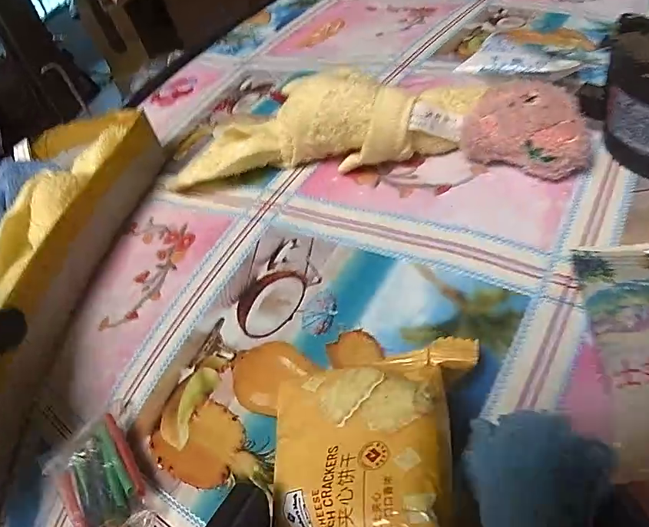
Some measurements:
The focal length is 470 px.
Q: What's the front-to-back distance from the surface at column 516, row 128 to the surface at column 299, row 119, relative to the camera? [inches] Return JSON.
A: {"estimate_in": 1.6}
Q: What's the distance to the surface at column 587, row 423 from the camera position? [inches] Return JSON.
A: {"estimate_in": 4.8}
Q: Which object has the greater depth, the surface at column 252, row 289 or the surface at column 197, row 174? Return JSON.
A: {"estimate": "surface at column 197, row 174"}
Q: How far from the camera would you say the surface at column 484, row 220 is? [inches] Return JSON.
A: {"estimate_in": 7.4}
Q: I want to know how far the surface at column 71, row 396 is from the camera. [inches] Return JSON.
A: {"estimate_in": 8.1}
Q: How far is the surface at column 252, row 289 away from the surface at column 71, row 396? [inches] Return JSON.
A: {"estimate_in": 4.3}
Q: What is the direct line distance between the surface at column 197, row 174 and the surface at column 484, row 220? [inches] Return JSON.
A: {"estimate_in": 6.5}
